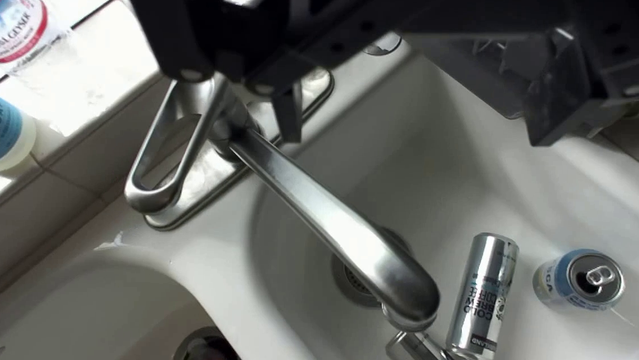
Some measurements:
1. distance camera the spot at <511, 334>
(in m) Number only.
0.381
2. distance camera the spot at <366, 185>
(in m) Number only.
0.446
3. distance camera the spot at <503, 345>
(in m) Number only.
0.379
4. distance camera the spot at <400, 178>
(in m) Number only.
0.449
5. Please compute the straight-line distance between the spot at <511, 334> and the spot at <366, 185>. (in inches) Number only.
7.9
